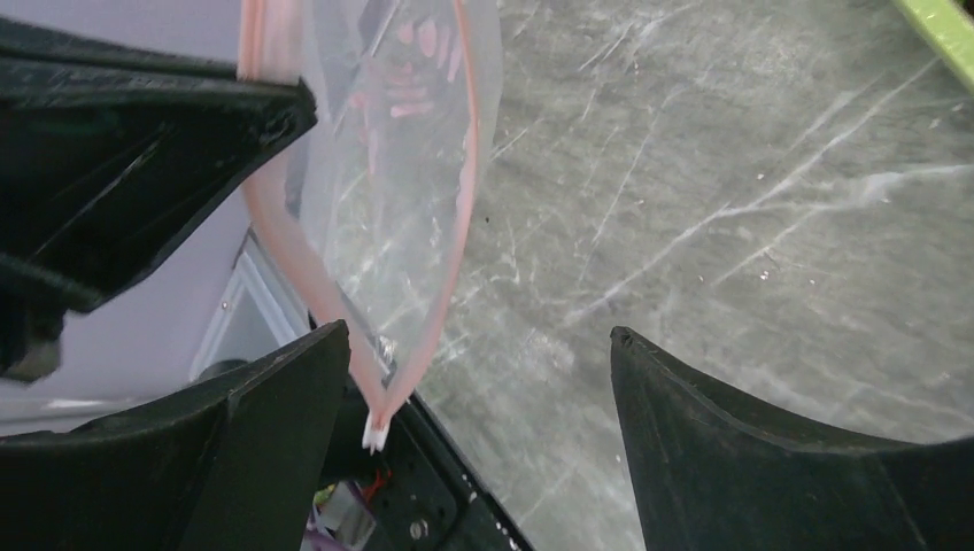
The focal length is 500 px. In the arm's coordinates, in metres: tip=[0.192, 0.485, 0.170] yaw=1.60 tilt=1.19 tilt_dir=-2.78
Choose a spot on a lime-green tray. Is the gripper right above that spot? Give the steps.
Lime-green tray: at (942, 23)
Where the gripper would land: (666, 352)
Offset right in the image ≈ 0.121 m
Offset up in the image ≈ 0.092 m
Image right, in the arm's axes = (cos(yaw), sin(yaw)) = (cos(1.60), sin(1.60)) = (-0.029, 1.000)
Image up, in the arm's axes = (-sin(yaw), cos(yaw)) = (-1.000, -0.029)
Move = offset right × image right + offset up × image up = 0.121 × (-0.029, 1.000) + 0.092 × (-1.000, -0.029) = (-0.096, 0.118) m
Target = tip + move = (0.192, 0.485) + (-0.096, 0.118) = (0.096, 0.603) m
Distance to move = √((-0.096)² + 0.118²) = 0.152 m
Lined up (within 0.02 m)? 0.152 ≥ 0.02, so no
